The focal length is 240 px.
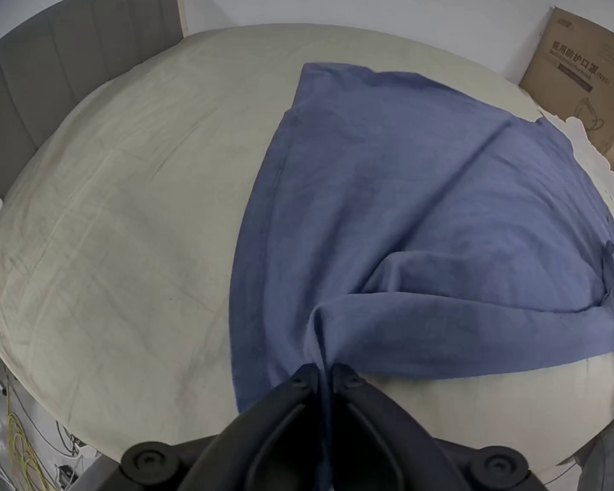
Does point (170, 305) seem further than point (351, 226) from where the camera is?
No

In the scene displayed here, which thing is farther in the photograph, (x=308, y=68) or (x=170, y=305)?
(x=308, y=68)

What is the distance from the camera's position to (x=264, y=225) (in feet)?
0.56

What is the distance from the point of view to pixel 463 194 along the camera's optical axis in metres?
0.19

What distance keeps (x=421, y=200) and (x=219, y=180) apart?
0.552 feet

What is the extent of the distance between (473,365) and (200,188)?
9.53 inches

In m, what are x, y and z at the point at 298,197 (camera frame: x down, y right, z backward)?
(-0.036, -0.007, -0.182)

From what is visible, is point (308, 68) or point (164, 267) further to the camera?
point (308, 68)

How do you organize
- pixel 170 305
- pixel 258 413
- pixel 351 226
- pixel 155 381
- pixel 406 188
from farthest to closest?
pixel 406 188, pixel 351 226, pixel 170 305, pixel 155 381, pixel 258 413

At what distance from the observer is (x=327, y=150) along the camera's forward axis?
21.6 cm

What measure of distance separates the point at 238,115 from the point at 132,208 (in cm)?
15.7

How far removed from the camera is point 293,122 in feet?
0.80

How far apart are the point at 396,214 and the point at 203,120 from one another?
0.797 feet

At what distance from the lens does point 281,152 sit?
8.42 inches

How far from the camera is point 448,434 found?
9.8 centimetres

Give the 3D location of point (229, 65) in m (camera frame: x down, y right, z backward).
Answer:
(-0.339, -0.152, -0.366)

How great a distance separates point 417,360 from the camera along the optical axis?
0.12 metres

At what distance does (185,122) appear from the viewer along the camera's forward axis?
25.2 centimetres

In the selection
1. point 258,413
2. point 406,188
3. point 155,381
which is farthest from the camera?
point 406,188

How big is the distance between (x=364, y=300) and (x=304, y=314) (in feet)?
0.11

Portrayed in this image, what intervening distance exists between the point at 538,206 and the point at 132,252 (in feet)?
1.30

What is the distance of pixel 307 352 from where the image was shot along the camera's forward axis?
0.12 m

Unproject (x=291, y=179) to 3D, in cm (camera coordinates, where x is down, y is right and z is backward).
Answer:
(-5.3, -1.3, -19.3)
